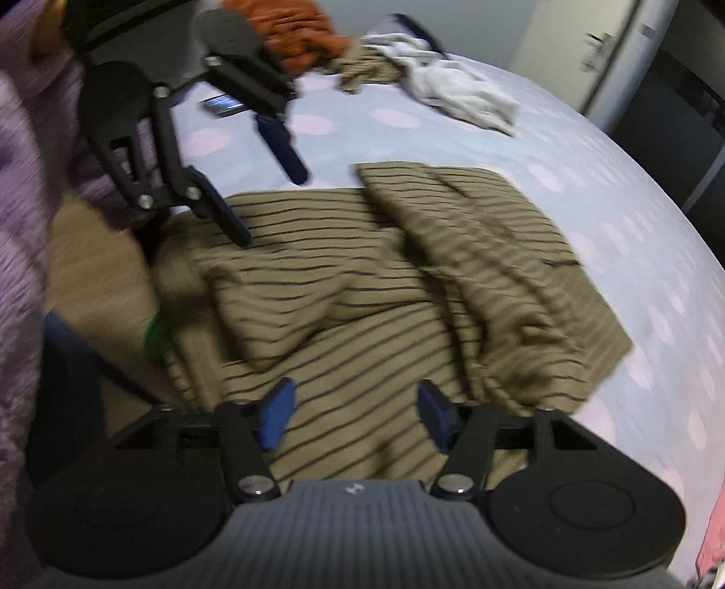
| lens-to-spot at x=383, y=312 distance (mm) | 247 |
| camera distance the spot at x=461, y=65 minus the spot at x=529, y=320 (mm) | 357 |
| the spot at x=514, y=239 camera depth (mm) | 290 |
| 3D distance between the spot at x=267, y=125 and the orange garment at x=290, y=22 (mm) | 585 |
